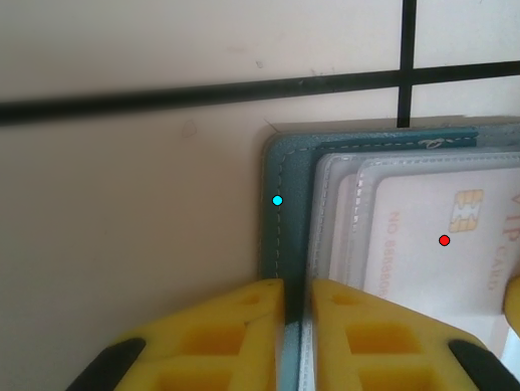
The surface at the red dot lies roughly 40 millimetres from the fingertips.
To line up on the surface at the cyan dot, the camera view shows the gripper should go up.
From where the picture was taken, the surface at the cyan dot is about 87 millimetres away.
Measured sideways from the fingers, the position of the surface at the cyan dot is 4 millimetres to the left.
